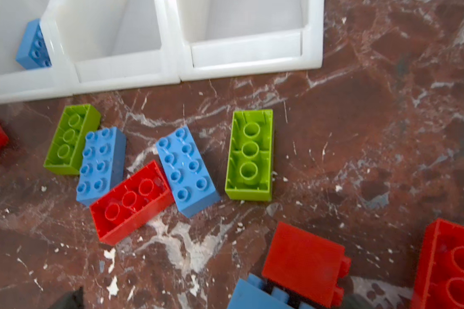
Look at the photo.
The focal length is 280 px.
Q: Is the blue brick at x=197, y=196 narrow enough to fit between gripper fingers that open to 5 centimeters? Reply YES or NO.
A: YES
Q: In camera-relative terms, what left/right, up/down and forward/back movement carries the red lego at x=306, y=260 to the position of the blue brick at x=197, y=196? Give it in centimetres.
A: 6.4 centimeters left; 2.6 centimeters up; 5.0 centimeters forward
